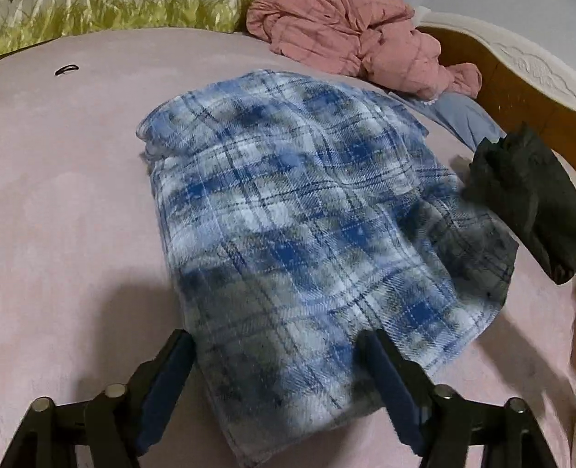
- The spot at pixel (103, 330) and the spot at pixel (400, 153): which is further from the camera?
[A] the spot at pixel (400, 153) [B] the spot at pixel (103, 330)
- [A]
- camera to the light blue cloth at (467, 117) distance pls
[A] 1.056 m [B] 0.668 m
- [B]
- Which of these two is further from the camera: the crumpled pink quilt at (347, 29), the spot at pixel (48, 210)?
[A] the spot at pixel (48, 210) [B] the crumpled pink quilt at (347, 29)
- [B]
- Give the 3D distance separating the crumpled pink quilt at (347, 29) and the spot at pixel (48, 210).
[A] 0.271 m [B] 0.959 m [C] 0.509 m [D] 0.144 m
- [B]
